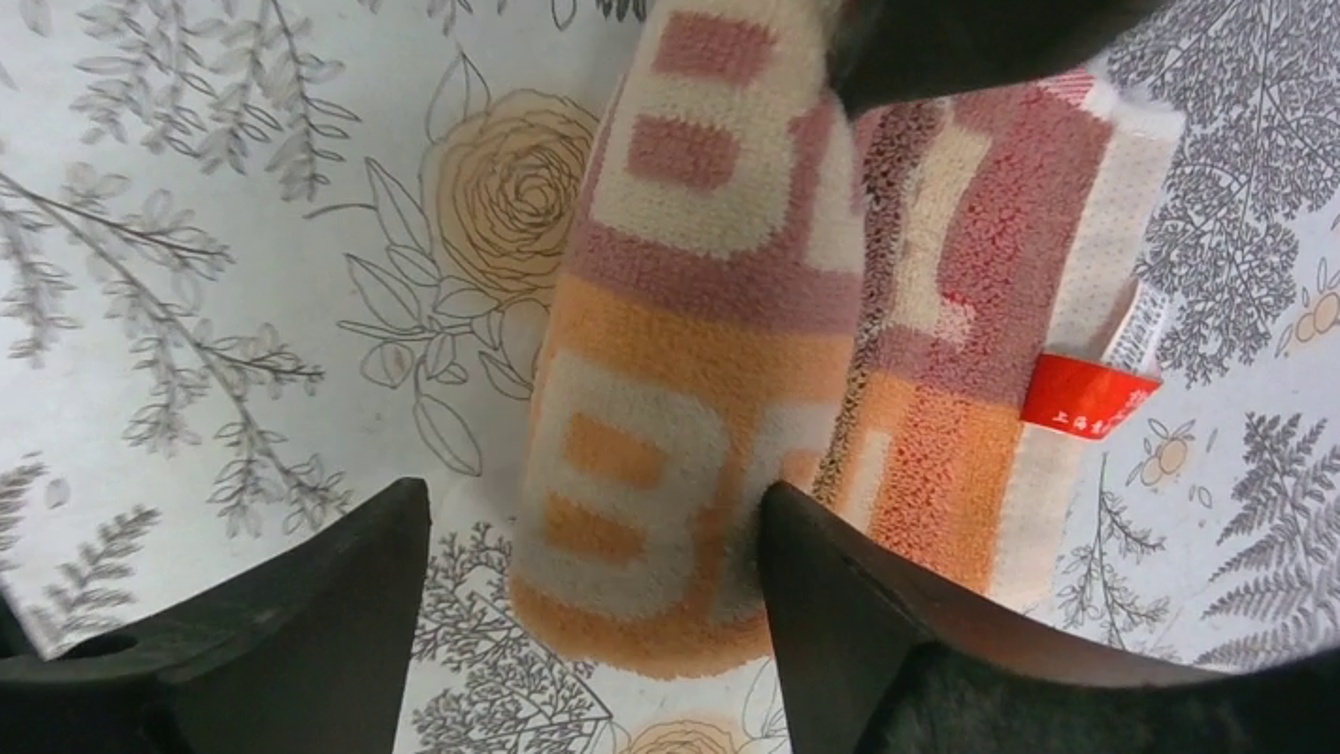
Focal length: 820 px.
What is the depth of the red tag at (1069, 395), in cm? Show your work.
Actual size ≈ 2.2 cm
Endpoints: (1029, 384), (1131, 412)
Apparent size = √((1131 − 1029)² + (412 − 384)²) = 106 px
Depth = focal length × actual size ÷ apparent size = 820 × 2.2 ÷ 106 = 17.0 cm
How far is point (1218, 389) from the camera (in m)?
0.224
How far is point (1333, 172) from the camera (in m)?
0.214
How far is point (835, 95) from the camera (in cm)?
12.1
